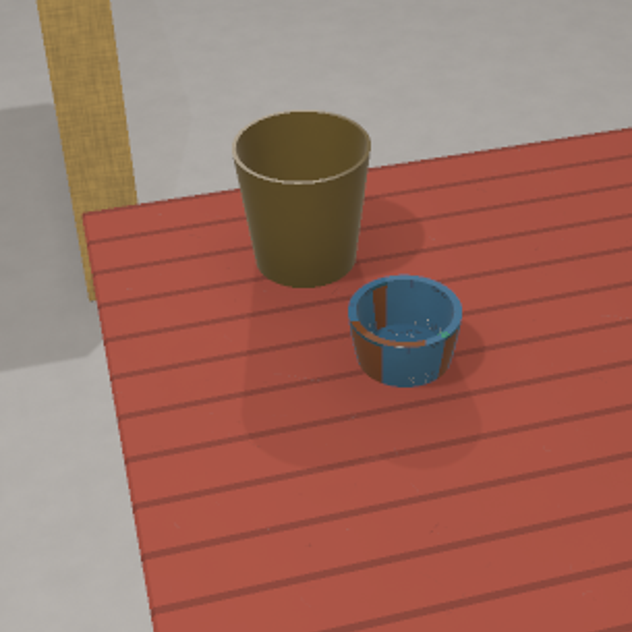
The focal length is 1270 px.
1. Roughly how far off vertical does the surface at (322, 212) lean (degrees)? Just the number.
7
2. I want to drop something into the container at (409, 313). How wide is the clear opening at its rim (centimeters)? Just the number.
5
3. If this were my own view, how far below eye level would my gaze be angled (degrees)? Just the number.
40
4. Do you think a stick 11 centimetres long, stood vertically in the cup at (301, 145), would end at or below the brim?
no
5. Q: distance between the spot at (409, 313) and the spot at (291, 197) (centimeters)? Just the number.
9
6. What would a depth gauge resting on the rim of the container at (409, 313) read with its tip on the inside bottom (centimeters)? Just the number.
3
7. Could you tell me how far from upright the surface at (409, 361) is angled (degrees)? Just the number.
7
